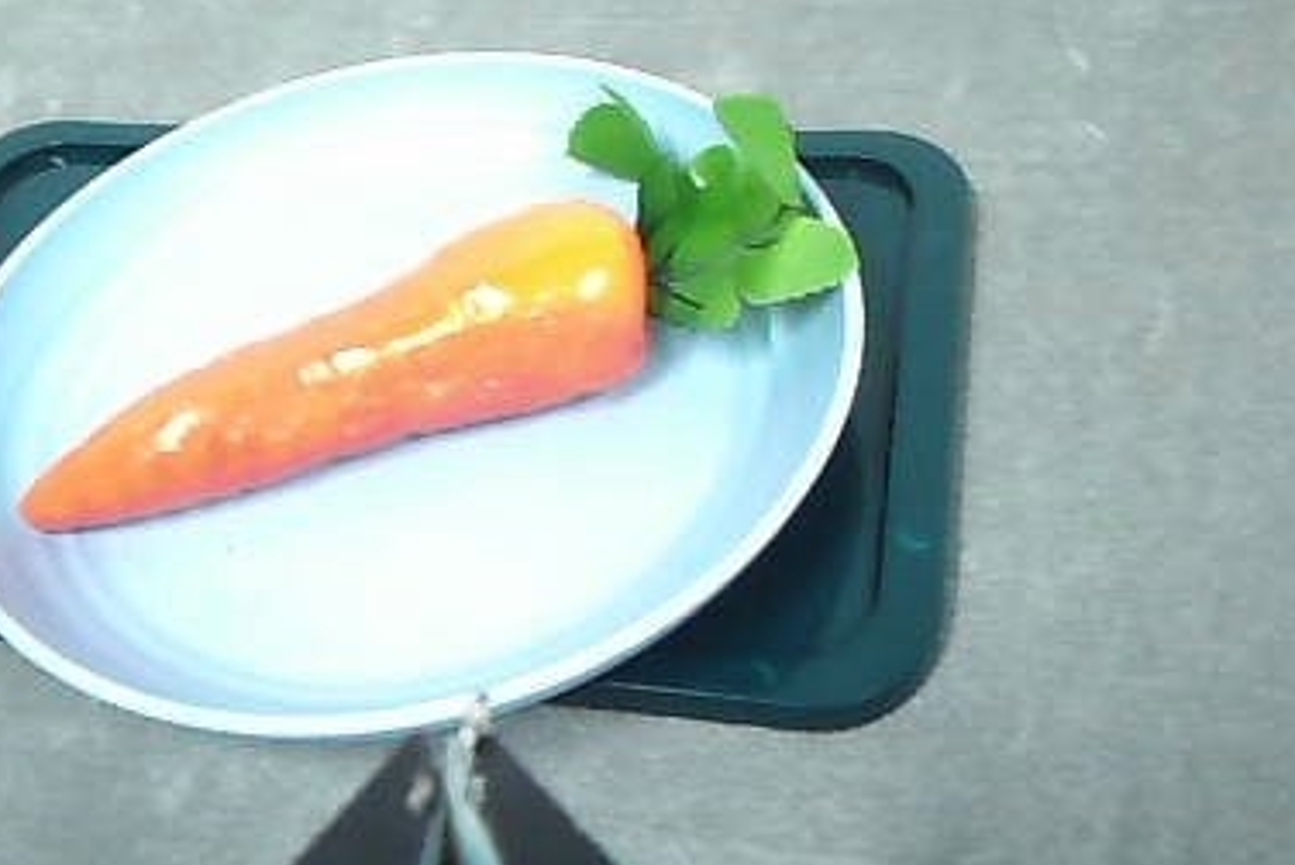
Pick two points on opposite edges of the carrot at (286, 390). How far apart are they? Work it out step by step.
Real span ≈ 13.1 cm
Edge pixels: (44, 472), (645, 271)
Apparent span = sqrt((645 - 44)^2 + (472 - 271)^2) = 634 px
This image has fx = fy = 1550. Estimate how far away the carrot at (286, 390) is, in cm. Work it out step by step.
Depth = focal length * real span / apparent span = 1550 * 13.1 / 634 = 32.0 cm
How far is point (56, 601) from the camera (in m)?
0.31
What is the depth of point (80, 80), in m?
0.46
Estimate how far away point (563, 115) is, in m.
0.37
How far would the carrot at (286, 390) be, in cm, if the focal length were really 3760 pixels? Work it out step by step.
Depth = focal length * real span / apparent span = 3760 * 13.1 / 634 = 77.7 cm
